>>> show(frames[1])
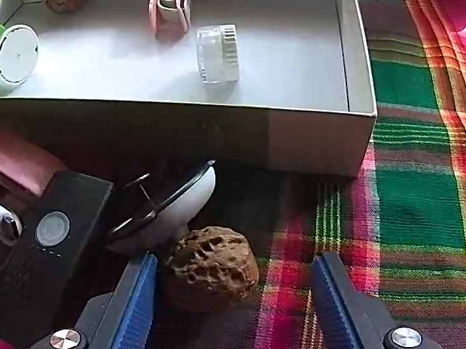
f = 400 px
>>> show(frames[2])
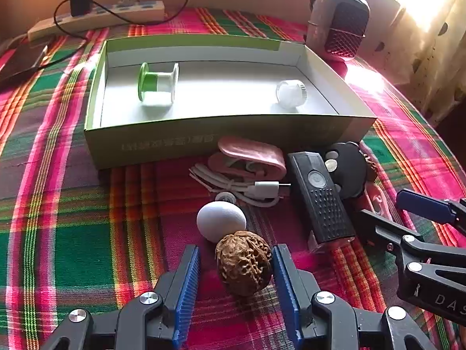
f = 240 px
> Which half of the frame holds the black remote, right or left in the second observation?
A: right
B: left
A
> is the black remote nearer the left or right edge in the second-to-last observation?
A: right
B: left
B
